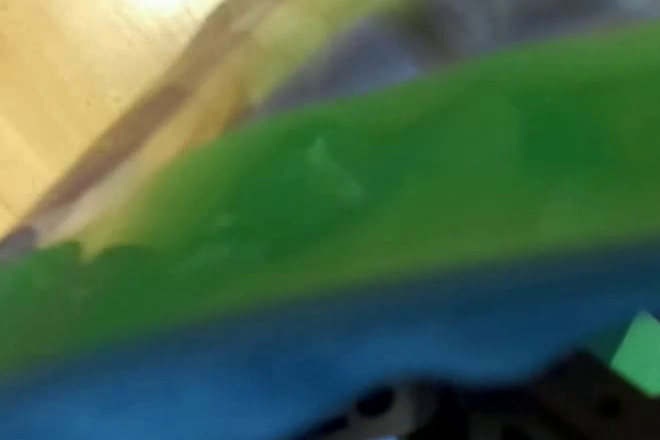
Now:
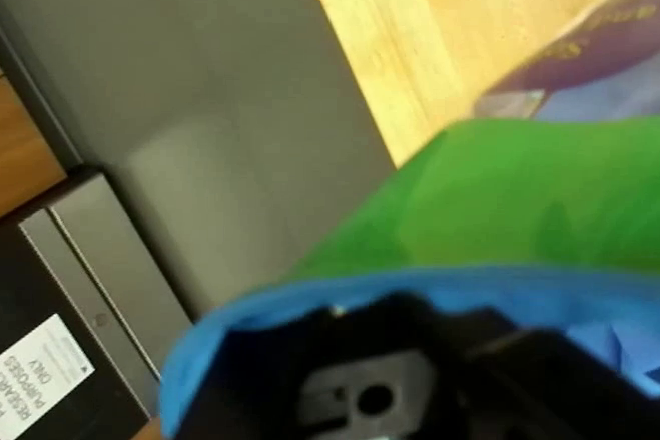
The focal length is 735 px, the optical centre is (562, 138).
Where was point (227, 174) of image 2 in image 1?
out of view
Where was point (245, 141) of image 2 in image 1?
out of view
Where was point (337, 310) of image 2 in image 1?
on the gripper
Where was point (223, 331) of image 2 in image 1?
on the gripper
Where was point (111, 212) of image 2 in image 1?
out of view
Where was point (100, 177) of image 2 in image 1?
out of view
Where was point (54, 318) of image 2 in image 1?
out of view
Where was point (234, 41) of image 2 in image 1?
out of view
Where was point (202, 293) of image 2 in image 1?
out of view
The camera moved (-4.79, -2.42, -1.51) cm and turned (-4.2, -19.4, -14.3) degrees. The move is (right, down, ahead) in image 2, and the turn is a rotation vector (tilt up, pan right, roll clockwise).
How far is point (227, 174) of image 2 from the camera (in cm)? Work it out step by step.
Match in image 1: out of view, so can't triangulate
Depth by eye ≈ 208.4 cm
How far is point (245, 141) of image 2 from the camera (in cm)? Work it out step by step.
Match in image 1: out of view, so can't triangulate
Depth by eye ≈ 198.8 cm
